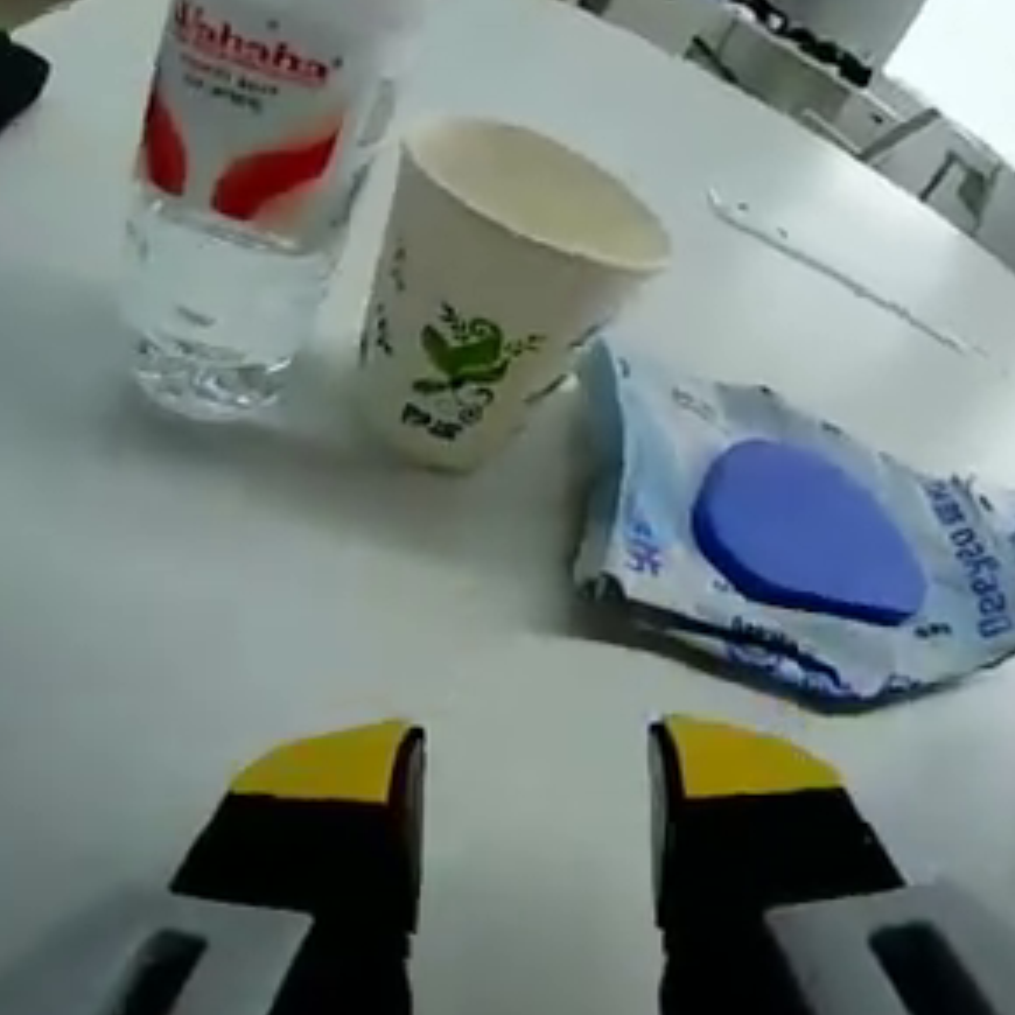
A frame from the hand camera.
The longest visible dimension of the paper cup is 9.4 centimetres.
When the paper cup and the wipes pack are compared by camera distance, the farther is the wipes pack.
The width across the paper cup works out to 6.1 centimetres.
